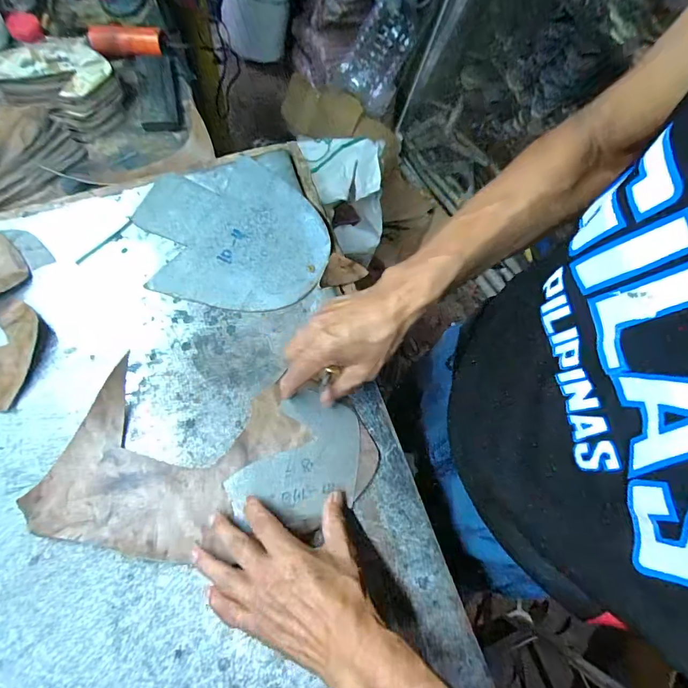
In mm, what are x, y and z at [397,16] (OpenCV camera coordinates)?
(185, -1136, 1448)

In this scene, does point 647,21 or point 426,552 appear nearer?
point 426,552

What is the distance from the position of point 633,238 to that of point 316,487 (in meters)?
0.325

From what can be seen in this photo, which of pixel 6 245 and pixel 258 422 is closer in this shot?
pixel 258 422

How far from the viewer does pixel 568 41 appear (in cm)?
123.8

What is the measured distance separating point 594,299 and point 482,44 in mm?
1786

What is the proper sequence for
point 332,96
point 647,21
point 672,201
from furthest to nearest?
1. point 332,96
2. point 647,21
3. point 672,201

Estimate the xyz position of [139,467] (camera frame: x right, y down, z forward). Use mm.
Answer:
(-201, 121, 410)

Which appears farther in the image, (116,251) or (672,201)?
(116,251)

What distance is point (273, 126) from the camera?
1751 millimetres

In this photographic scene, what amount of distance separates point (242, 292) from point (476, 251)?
0.869 ft

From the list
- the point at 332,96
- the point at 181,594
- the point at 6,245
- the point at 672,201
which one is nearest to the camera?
the point at 672,201

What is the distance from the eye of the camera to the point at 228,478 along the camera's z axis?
0.407 metres

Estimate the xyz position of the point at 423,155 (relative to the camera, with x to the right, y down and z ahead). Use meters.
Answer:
(0.326, -0.776, 1.721)

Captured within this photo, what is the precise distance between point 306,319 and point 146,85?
18.25 inches

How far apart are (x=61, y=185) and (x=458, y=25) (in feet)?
4.990

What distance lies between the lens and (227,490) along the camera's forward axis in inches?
15.86

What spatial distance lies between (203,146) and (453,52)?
143.4cm

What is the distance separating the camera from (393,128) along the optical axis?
5.488 ft

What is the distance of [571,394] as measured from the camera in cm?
26.5

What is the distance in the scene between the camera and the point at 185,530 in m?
0.386

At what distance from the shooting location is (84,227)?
51.2cm

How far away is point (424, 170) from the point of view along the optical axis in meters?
1.698
